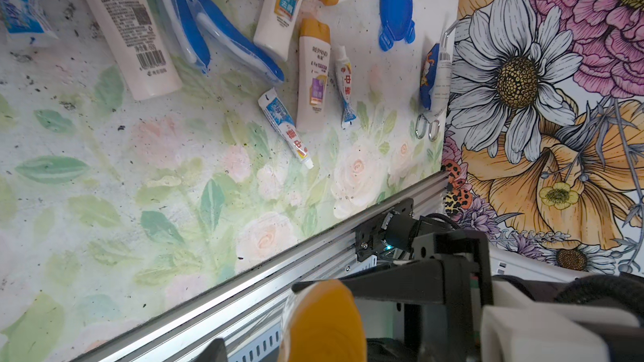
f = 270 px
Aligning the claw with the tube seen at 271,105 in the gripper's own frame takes 2.5 inches left and 1.6 inches up.
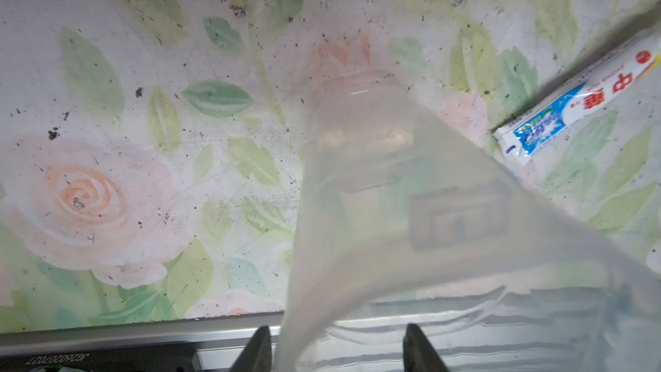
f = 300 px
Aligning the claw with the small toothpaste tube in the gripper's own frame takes 5.6 inches right and 2.2 inches up.
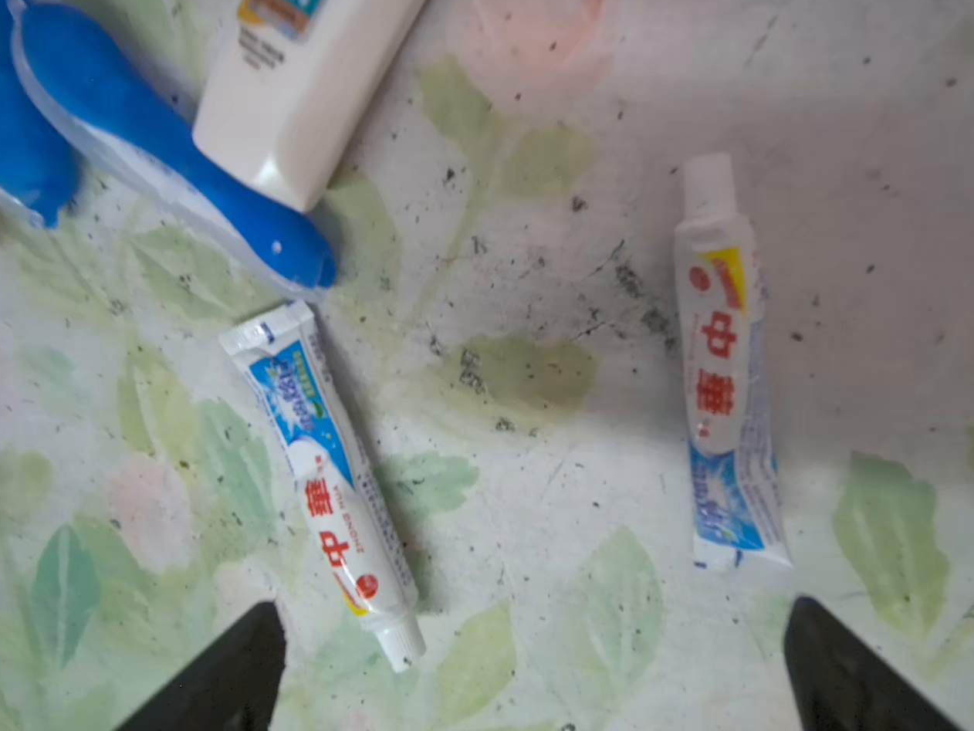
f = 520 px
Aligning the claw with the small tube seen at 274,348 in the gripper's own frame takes 3.1 inches left and 0.5 inches up.
